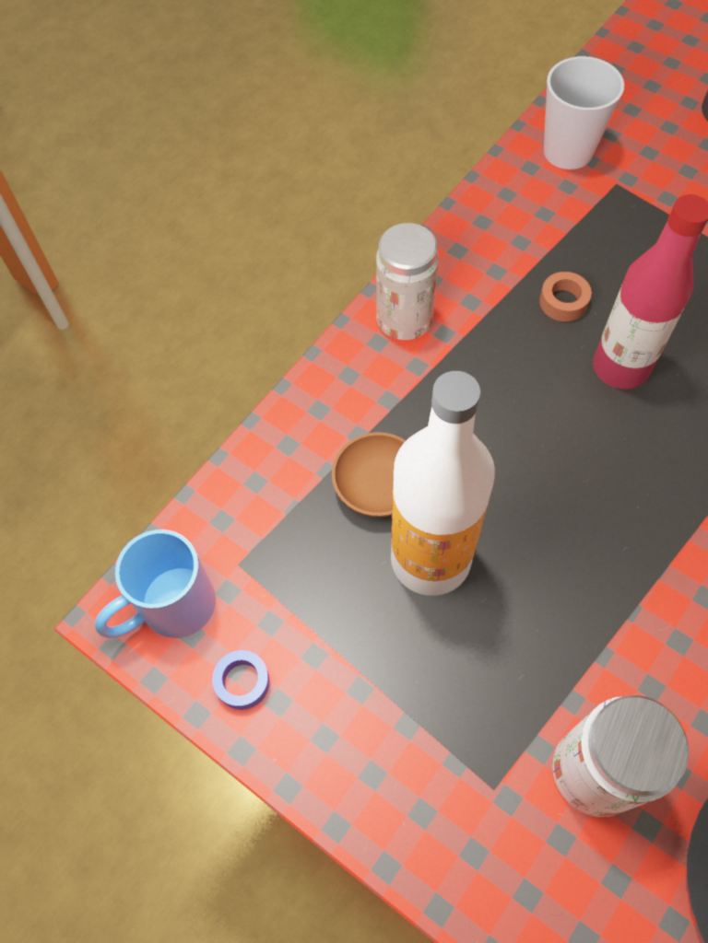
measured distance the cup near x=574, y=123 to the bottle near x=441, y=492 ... 55.6 cm
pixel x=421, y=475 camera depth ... 63.5 cm
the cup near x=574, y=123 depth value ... 97.6 cm
